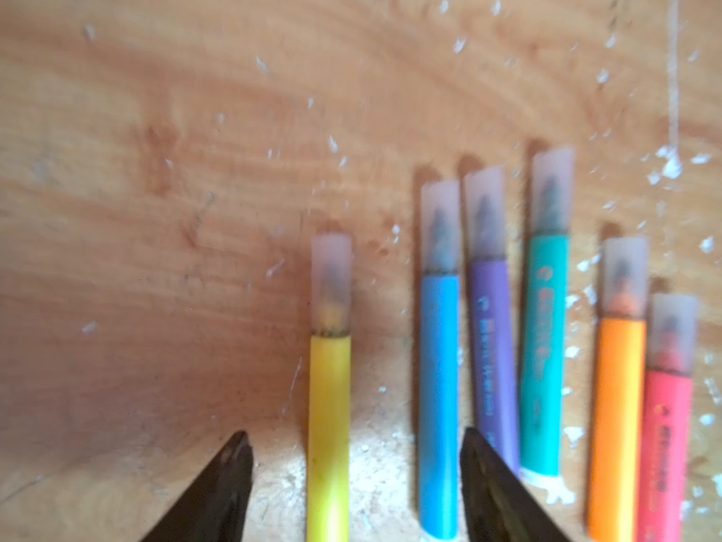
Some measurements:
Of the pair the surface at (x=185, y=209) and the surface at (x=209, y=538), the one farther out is the surface at (x=185, y=209).
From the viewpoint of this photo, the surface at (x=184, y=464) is 0.116 meters away.
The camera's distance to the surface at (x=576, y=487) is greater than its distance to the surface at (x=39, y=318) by 0.048 meters.
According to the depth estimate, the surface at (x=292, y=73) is 0.129 meters from the camera.
